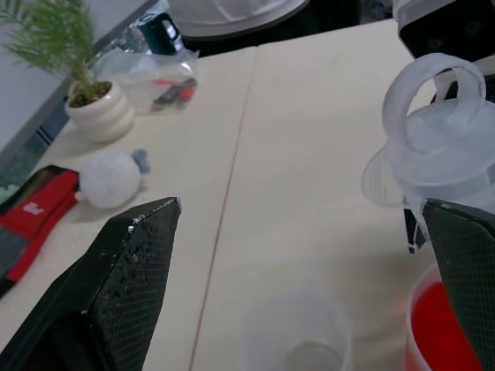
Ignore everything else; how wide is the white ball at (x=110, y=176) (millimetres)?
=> Around 77 millimetres, I'd say.
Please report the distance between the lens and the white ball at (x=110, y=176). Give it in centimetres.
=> Maybe 44.4 centimetres.
